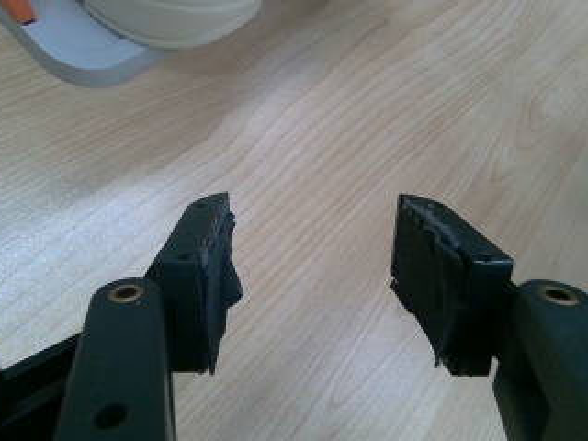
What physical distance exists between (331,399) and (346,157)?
0.122 meters

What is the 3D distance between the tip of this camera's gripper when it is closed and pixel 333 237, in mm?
89

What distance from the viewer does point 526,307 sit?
0.226 ft

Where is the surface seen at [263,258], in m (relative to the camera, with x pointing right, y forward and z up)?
(-0.014, 0.179, -0.017)

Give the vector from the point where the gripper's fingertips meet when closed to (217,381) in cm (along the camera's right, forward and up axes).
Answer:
(-3.4, 4.3, -6.1)

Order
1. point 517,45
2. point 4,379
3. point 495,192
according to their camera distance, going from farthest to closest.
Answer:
point 517,45, point 495,192, point 4,379

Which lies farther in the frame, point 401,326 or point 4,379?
point 401,326

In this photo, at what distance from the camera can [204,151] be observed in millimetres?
181

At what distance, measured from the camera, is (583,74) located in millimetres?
383

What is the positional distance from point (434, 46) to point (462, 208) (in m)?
0.123

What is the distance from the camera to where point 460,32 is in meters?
0.309

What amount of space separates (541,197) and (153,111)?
268mm

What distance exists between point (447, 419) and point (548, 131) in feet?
0.801

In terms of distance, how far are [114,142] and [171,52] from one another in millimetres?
57

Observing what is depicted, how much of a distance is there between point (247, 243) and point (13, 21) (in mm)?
128

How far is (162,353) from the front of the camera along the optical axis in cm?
5.8

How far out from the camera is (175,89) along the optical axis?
18.4 centimetres

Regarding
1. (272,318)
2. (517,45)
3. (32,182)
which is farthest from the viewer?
(517,45)

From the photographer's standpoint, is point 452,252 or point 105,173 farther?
point 105,173

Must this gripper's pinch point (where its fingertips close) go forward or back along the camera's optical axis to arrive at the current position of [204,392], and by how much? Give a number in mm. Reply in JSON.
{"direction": "forward", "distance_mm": 39}

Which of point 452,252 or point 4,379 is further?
point 452,252

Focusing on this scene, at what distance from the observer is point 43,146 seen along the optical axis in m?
0.150

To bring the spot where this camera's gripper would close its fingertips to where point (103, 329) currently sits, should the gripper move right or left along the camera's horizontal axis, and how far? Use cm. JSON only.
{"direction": "left", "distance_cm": 3.4}

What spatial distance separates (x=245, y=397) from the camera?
0.158 meters

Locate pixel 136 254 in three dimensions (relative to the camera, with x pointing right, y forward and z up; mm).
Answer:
(-62, 154, -13)

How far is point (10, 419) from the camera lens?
56 millimetres

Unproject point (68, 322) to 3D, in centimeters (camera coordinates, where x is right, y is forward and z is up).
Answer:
(-8.0, 13.7, -3.6)
